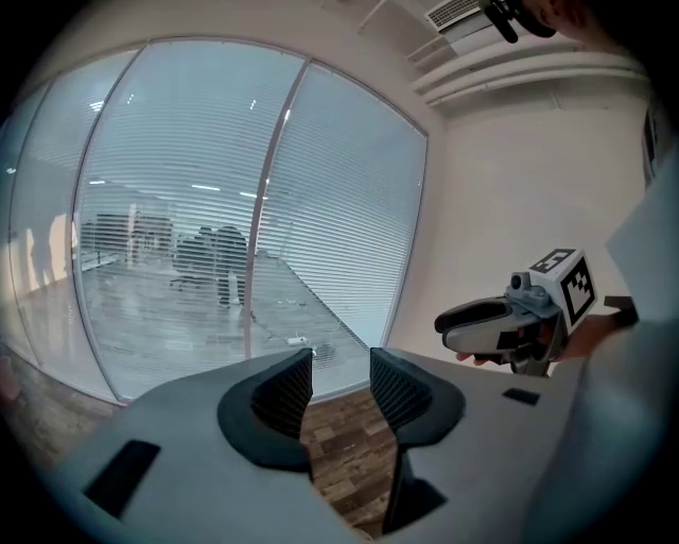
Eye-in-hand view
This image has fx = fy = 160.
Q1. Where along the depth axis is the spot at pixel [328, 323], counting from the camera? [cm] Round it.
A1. 104 centimeters.

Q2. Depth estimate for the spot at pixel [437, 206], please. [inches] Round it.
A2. 52 inches.

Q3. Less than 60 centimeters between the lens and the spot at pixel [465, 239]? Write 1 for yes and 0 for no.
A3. 0

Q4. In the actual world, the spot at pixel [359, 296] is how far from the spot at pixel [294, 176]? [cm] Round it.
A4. 85 centimeters.

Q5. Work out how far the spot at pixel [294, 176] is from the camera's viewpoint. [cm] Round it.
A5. 73 centimeters.

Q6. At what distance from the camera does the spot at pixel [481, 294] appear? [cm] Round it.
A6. 100 centimeters.

